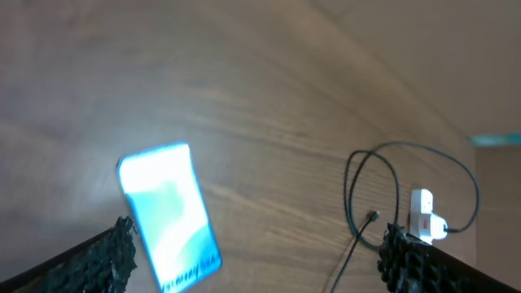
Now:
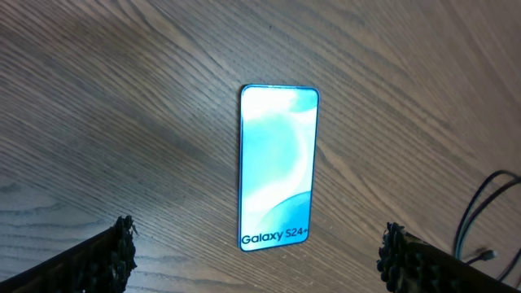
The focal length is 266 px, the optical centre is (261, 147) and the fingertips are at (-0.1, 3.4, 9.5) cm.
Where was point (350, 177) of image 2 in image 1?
[240, 199]
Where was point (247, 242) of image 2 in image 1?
[168, 288]
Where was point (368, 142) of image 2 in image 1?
[244, 167]
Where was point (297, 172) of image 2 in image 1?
[188, 213]
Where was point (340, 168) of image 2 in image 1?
[229, 196]
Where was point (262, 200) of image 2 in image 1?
[168, 247]
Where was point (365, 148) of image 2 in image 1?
[243, 172]
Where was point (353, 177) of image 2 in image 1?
[243, 199]
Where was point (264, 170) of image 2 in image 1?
[161, 222]
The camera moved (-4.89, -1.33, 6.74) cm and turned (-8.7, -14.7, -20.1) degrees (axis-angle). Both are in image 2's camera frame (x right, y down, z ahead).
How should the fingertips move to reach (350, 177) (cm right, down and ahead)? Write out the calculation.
Same point in image 1: (240, 199)
Lens distortion: small
Without the rotation = (240, 199) rotated by (8.7, 14.7, 20.1) degrees = (298, 160)
Parallax in x = 298 - 350 = -52 px
Pixels from centre = 298 - 261 = 37 px
Depth = (focal length * move right - pixels from centre * move ahead) / parallax = (266 * (-4.89) - 37 * 6.74) / (-52) = (-1300.74 - 249.38) / (-52) = -1550.12 / (-52) = 29.8 cm
Right of the camera = (x - centre x) * depth / focal length = (350 - 261) * 29.8 / 266 = 10.0 cm
Down from the camera = (y - centre y) * depth / focal length = (177 - 147) * 29.8 / 266 = 3.4 cm
From the fingertips = (right, down, depth) - fingertips = (10.0, 3.4, 29.8) - (-0.1, 3.4, 9.5) = (10.1, 0.0, 20.3) cm
Between the fingers? no
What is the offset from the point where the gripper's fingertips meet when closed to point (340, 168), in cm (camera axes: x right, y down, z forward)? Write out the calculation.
Same point in image 1: (229, 196)
Lens distortion: small
Without the rotation = (229, 196) rotated by (8.7, 14.7, 20.1) degrees = (289, 154)
Parallax in x = 289 - 340 = -51 px
Pixels from centre = 289 - 261 = 28 px
Depth = (focal length * move right - pixels from centre * move ahead) / parallax = (266 * (-4.89) - 28 * 6.74) / (-51) = (-1300.74 - 188.72) / (-51) = -1489.46 / (-51) = 29.2 cm
Right of the camera ~ 8.8 cm
Down from the camera ~ 2.4 cm
From the fingertips = (right, down, depth) - fingertips = (8.8, 2.4, 29.2) - (-0.1, 3.4, 9.5) = (8.9, -1.0, 19.7) cm
Between the fingers? no
